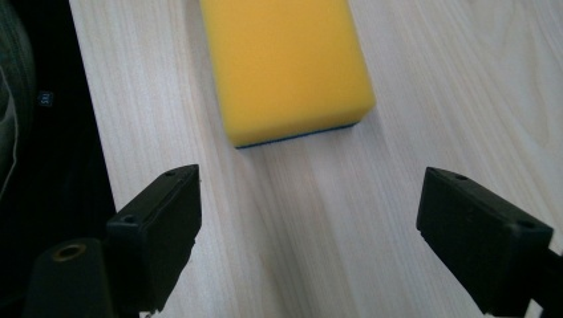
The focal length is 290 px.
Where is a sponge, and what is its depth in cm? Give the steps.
Location: (294, 84)
Opposite edges: (214, 75), (358, 45)
Span in pixels = sqrt((358 - 214)**2 + (75 - 45)**2) = 147 px
Physical span ~ 6.9 cm
Depth = focal length * physical span / span in pixels = 290 * 6.9 / 147 = 13.6 cm
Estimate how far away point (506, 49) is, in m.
0.17
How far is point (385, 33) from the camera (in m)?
0.17
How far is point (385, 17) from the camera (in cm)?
17.4
